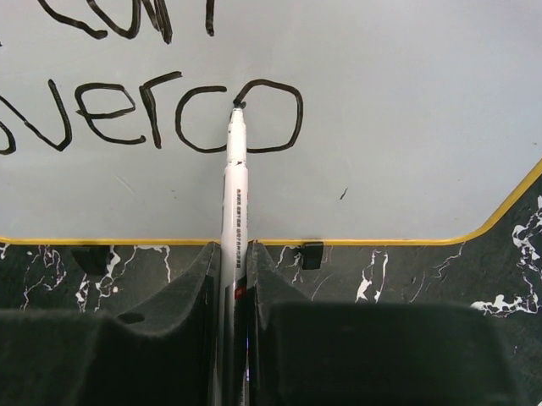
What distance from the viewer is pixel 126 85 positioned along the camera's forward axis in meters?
0.15

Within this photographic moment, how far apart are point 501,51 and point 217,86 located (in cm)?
11.4

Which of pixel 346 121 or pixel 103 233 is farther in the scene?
pixel 103 233

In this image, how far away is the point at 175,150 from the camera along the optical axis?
0.605 feet

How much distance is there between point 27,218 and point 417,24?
0.791 feet

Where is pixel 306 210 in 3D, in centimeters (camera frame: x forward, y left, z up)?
(22.8, -2.1, -0.4)

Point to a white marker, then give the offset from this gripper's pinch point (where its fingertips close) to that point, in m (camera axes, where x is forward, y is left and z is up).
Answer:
(235, 187), offset (-0.005, -0.001, 0.025)

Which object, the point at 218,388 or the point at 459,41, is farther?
the point at 459,41

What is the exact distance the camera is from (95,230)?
24.0cm

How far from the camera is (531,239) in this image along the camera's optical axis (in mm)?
296

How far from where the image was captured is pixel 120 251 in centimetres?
27.7

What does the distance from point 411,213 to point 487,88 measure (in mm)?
91

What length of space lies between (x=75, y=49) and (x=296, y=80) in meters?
0.09

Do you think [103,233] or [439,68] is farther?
[103,233]

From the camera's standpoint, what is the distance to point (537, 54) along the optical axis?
0.15m

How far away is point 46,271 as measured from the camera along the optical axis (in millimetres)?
274

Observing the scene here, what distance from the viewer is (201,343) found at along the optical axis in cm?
8.2

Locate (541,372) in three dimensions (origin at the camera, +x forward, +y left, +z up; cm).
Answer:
(29.7, -21.4, -13.5)
